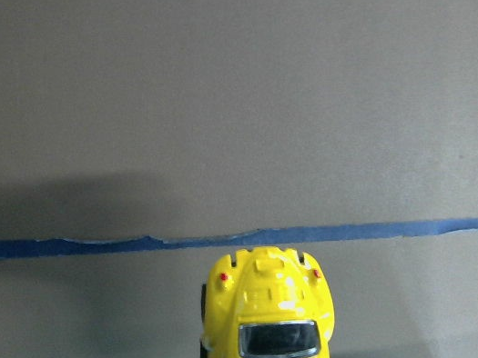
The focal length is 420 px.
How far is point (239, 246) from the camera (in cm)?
24.4
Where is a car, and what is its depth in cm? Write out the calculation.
Pixel: (267, 301)
Endpoints: (201, 315), (334, 319)
Size in pixels = √((334 − 201)² + (319 − 315)²) = 133 px
True size ≈ 4.4 cm
Depth = focal length × true size / size in pixels = 420 × 4.4 / 133 = 13.9 cm
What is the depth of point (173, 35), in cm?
22.1
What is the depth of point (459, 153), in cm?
26.0
